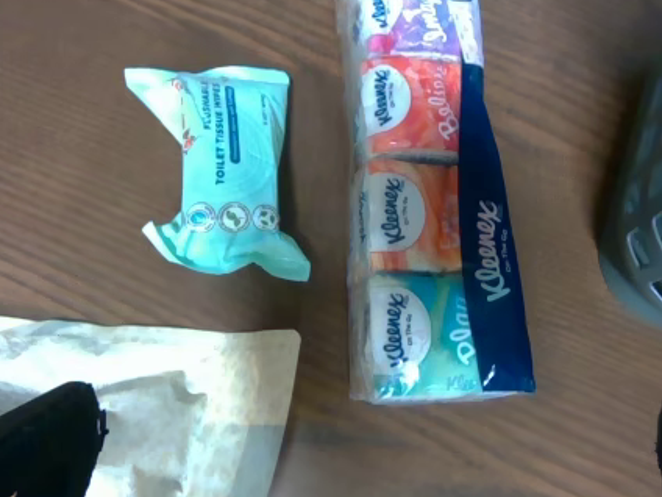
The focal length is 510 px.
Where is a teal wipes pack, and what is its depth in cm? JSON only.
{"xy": [220, 107], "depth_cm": 24.9}
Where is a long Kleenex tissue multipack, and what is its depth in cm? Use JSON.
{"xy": [439, 332], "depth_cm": 20.9}
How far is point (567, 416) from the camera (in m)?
0.260
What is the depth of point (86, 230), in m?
0.267
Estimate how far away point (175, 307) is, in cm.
25.9
